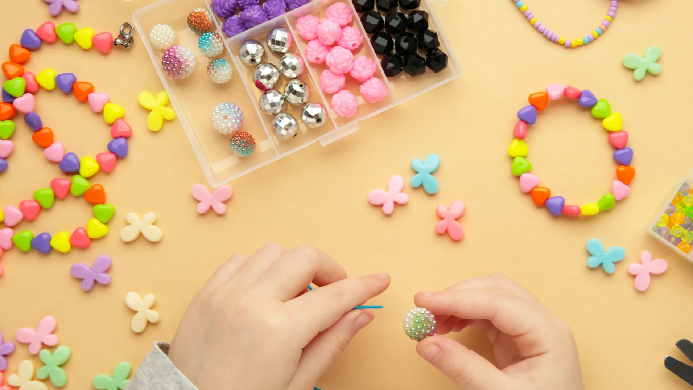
Question: What's the distance from my viewpoint to the spot at pixel x=2, y=200 (inches)?
Answer: 13.9 inches

Question: camera to the beaded bracelet at x=615, y=141 distance pls
Use inches.
Answer: 13.9 inches

Question: please estimate depth for the spot at pixel x=300, y=186
Use inches.
Answer: 14.0 inches

Question: Guess how far the spot at pixel x=37, y=34 is from the lens. Use inches.
Answer: 14.0 inches

Question: Please tell me the depth of the spot at pixel x=371, y=219 as seen from the camera. Use inches.
Answer: 14.0 inches

